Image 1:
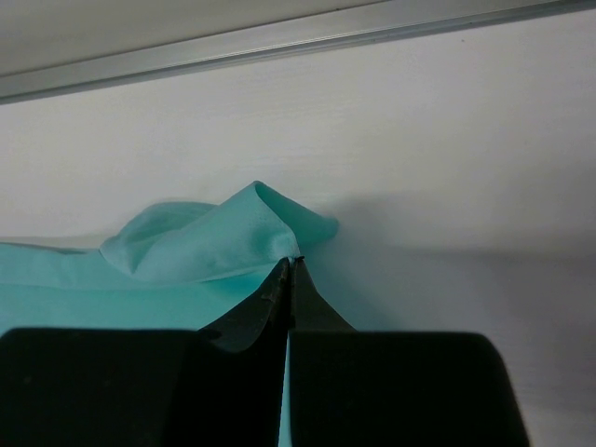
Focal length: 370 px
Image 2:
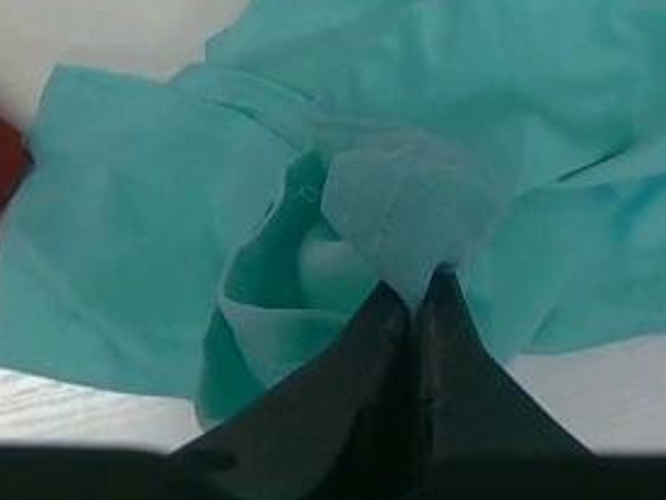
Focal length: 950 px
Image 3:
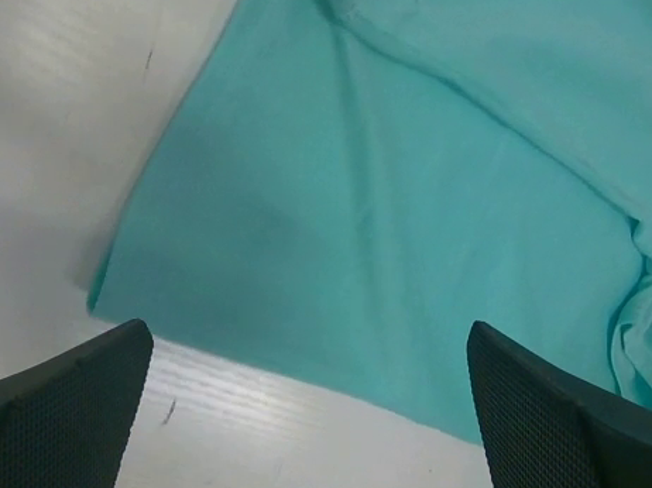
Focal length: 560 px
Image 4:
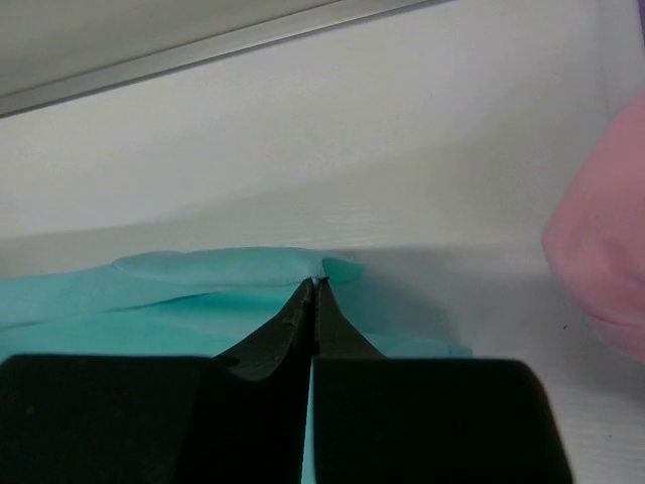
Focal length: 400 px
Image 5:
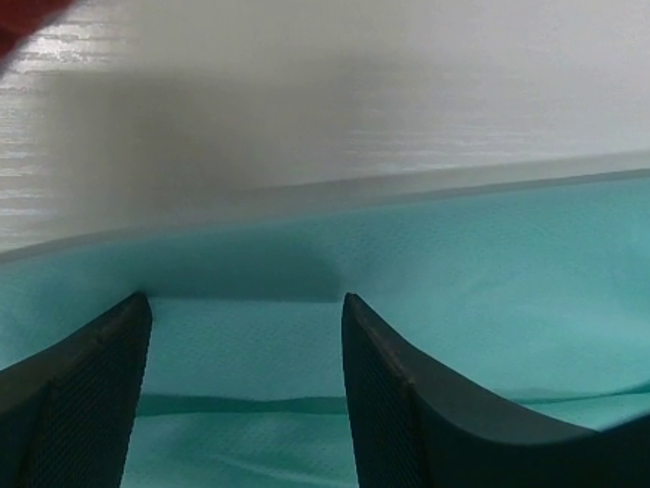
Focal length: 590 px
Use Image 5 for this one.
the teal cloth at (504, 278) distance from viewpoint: 0.173 m
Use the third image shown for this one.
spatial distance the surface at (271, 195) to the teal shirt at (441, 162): 0.092 m
